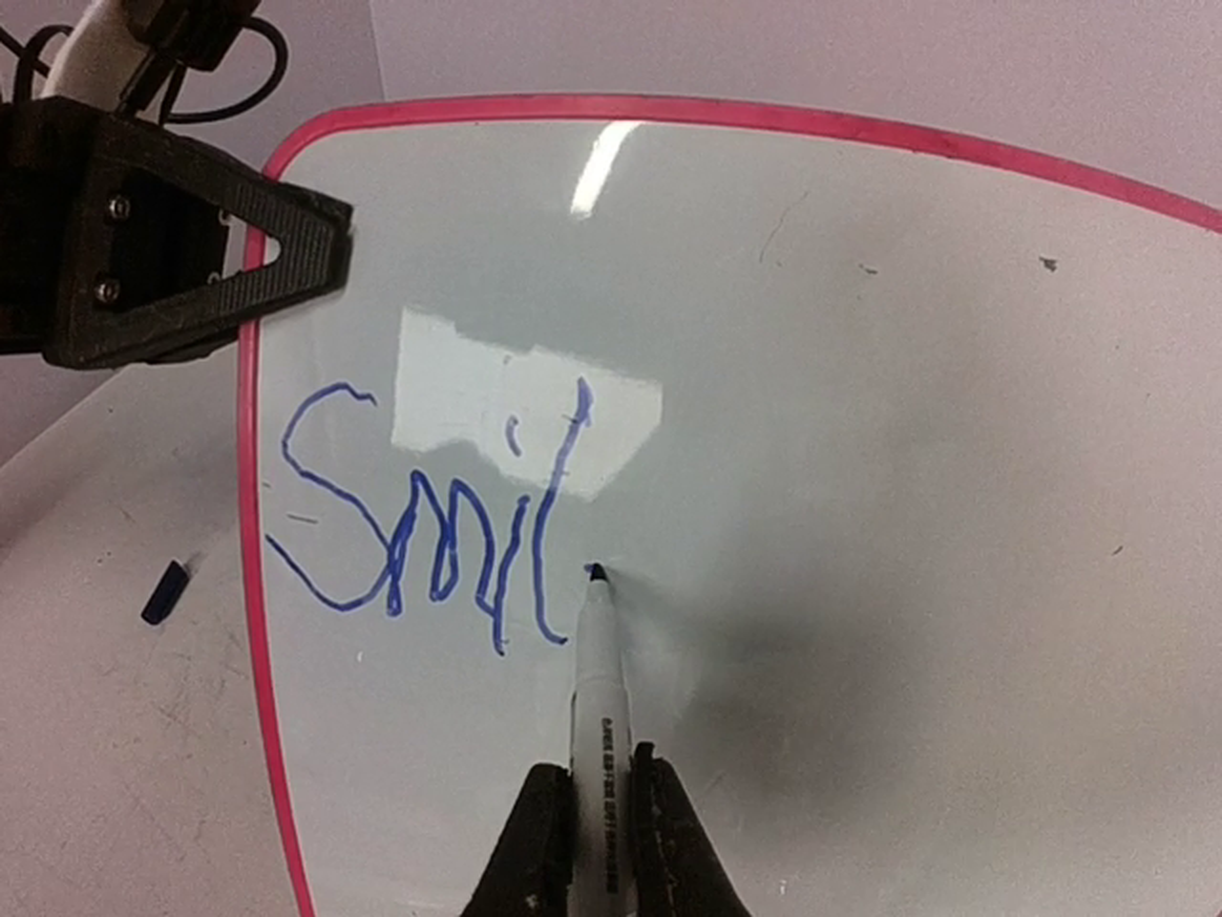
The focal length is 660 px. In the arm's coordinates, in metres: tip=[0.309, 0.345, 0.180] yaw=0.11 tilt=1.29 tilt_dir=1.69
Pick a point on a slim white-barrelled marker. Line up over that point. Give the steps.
Slim white-barrelled marker: pixel (602, 690)
Where the gripper would land: (611, 789)
Error right in the picture ≈ -0.002 m
Error up in the picture ≈ 0.019 m
Picture right, in the arm's axes = (cos(yaw), sin(yaw)) = (cos(0.11), sin(0.11)) = (0.994, 0.110)
Picture up, in the arm's axes = (-sin(yaw), cos(yaw)) = (-0.110, 0.994)
Move = error right × picture right + error up × picture up = -0.002 × (0.994, 0.110) + 0.019 × (-0.110, 0.994) = (-0.004, 0.019) m
Goal = tip + move = (0.309, 0.345) + (-0.004, 0.019) = (0.305, 0.364) m
Length of the move = √((-0.004)² + 0.019²) = 0.019 m
Lined up to begin with (within 0.02 m)? 0.019 < 0.02, so yes
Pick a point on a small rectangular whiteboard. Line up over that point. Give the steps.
Small rectangular whiteboard: pixel (917, 383)
Where the gripper would land: (611, 789)
Error right in the picture ≈ 0.065 m
Error up in the picture ≈ 0.068 m
Picture right, in the arm's axes = (cos(yaw), sin(yaw)) = (cos(0.11), sin(0.11)) = (0.994, 0.110)
Picture up, in the arm's axes = (-sin(yaw), cos(yaw)) = (-0.110, 0.994)
Move = error right × picture right + error up × picture up = 0.065 × (0.994, 0.110) + 0.068 × (-0.110, 0.994) = (0.057, 0.075) m
Goal = tip + move = (0.309, 0.345) + (0.057, 0.075) = (0.366, 0.420) m
Length of the move = √(0.057² + 0.075²) = 0.094 m
Lined up to begin with (within 0.02 m)? 0.094 ≥ 0.02, so no
